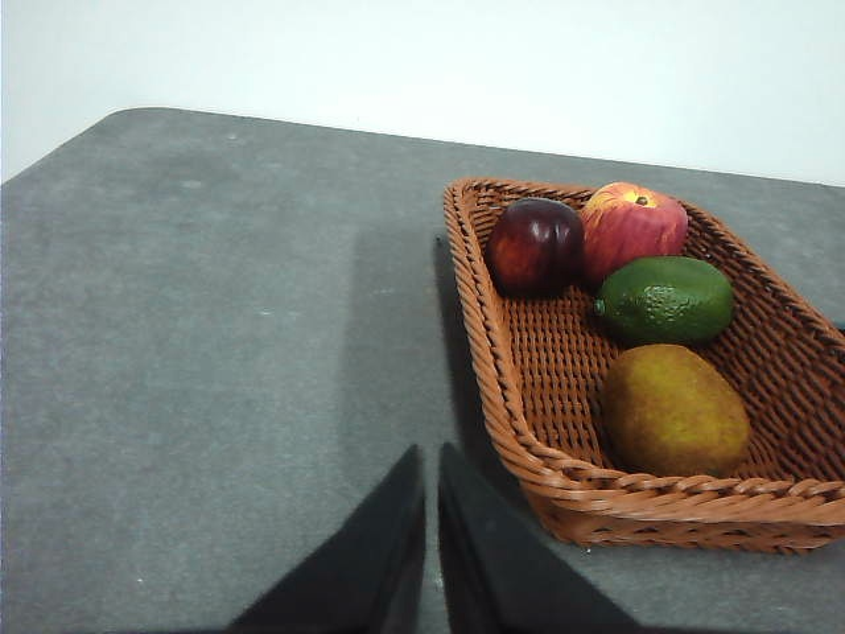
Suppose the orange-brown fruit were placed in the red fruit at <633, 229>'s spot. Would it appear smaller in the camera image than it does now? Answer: Yes.
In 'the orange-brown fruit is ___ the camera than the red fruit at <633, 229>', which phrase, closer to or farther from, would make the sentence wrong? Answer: Farther from.
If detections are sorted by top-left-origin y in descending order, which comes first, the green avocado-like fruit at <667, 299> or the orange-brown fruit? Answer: The orange-brown fruit.
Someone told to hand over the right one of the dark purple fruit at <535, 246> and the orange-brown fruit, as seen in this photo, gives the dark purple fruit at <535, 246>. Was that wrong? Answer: Yes.
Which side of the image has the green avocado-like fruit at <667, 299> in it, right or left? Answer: Right.
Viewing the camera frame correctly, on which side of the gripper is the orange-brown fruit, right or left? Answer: Right.
